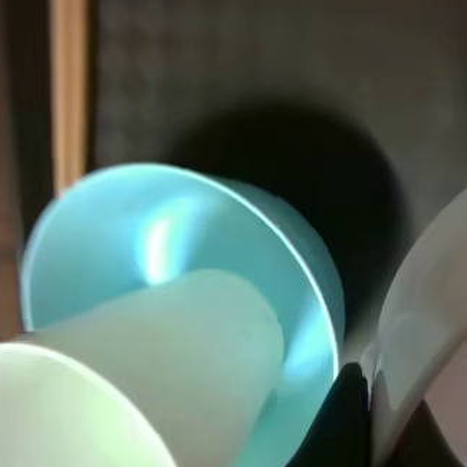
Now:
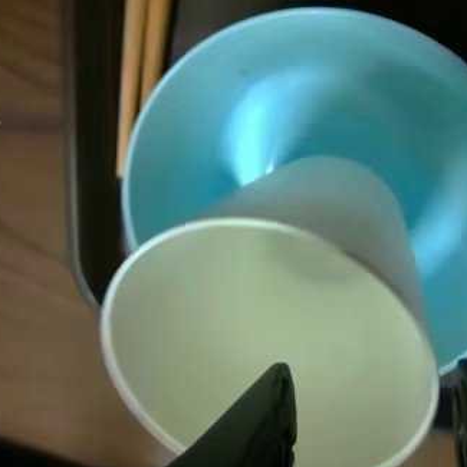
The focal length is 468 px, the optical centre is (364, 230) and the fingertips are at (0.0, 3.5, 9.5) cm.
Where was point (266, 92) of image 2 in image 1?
[162, 217]
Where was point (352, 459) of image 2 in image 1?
out of view
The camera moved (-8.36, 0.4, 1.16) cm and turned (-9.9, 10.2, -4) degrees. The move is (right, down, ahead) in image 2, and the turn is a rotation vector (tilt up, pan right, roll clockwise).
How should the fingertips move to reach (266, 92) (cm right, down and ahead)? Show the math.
Same point in image 1: (162, 217)
Lens distortion: small
With the camera's turn undone = (162, 217) rotated by (9.9, -10.2, 4) degrees = (52, 110)
Shift in x = 52 - 266 = -214 px
Pixels from centre = 52 - 364 = -312 px
Depth = (focal length * move right - pixels from centre * move ahead) / shift = (468 * (-8.36) - (-312) * 1.16) / (-214) = (-3912.48 - (-361.92)) / (-214) = -3550.56 / (-214) = 16.6 cm
Right of the camera = (x - centre x) * depth / focal length = (266 - 364) * 16.6 / 468 = -3.5 cm
Down from the camera = (y - centre y) * depth / focal length = (92 - 230) * 16.6 / 468 = -4.9 cm
From the fingertips = (right, down, depth) - fingertips = (-3.5, -4.9, 16.6) - (0.0, 3.5, 9.5) = (-3.5, -8.4, 7.1) cm
Would closing now pinch that exact spot? no
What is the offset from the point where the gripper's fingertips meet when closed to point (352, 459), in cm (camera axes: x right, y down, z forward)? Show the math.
Same point in image 1: out of view, so can't triangulate
Estimated depth: about 11.2 cm
Right of the camera = (x - centre x) * depth / focal length = (352 - 364) * 11.2 / 468 = -0.3 cm
Down from the camera = (y - centre y) * depth / focal length = (459 - 230) * 11.2 / 468 = 5.5 cm
From the fingertips = (right, down, depth) - fingertips = (-0.3, 5.5, 11.2) - (0.0, 3.5, 9.5) = (-0.3, 2.0, 1.7) cm
Would closing now pinch that exact spot? no
